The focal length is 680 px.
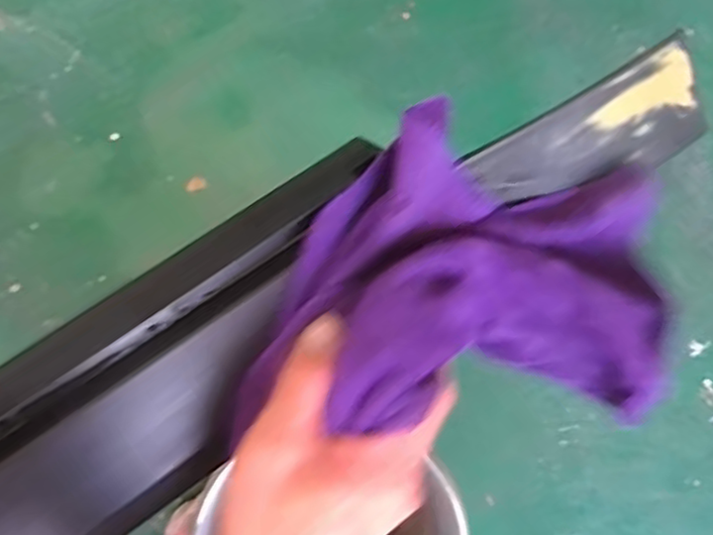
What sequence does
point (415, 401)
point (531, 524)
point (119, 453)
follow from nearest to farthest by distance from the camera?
point (415, 401) → point (119, 453) → point (531, 524)

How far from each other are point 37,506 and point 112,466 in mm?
38

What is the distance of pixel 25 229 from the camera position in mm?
1048

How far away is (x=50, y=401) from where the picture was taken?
0.336m

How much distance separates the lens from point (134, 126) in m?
1.068

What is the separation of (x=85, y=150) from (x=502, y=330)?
89.3 centimetres

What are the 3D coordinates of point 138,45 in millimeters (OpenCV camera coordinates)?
(-345, -351, 1082)

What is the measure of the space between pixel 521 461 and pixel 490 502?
78mm

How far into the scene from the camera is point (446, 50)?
3.693ft

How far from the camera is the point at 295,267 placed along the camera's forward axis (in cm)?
34.4

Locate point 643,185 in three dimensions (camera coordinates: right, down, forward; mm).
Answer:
(155, -44, 366)

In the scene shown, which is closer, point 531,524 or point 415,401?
point 415,401

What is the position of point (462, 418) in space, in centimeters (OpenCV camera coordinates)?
(16.7, 23.7, 106.4)

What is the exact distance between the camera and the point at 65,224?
106.4 centimetres

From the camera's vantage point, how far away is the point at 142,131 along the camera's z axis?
107.1cm

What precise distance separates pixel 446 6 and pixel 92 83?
0.584 metres

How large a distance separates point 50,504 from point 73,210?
2.684ft

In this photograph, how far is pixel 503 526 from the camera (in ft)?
3.336

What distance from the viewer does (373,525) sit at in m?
0.301

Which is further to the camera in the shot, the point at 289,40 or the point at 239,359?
the point at 289,40

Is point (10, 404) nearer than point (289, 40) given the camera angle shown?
Yes

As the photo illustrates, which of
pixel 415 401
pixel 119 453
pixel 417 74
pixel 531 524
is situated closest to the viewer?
pixel 415 401

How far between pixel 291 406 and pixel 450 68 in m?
0.933
